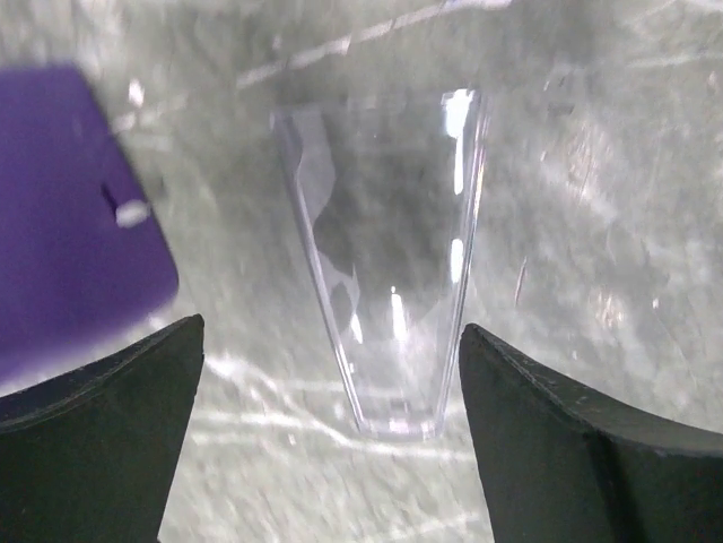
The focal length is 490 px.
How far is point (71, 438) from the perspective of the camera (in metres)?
0.077

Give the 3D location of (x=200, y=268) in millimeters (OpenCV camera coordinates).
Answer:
(-70, -1, 210)

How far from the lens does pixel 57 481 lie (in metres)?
0.074

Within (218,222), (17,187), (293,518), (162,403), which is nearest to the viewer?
(162,403)

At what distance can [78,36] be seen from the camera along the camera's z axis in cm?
18.7

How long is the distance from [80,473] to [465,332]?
0.105m

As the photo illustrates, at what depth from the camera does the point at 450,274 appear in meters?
0.195

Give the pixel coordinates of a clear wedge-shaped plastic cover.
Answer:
[386,261]

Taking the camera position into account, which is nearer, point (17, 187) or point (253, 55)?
point (17, 187)

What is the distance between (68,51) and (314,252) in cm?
12.6

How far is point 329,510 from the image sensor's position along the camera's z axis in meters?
0.239

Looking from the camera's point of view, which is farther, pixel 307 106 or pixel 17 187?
pixel 307 106

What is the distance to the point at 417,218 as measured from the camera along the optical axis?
0.625ft

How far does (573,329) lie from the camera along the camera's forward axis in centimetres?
19.5

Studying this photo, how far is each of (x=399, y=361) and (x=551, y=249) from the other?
7.7 cm

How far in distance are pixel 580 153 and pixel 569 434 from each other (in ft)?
0.420

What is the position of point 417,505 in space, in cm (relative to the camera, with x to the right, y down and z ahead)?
(2.6, 11.1, 23.1)

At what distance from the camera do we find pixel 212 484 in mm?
245
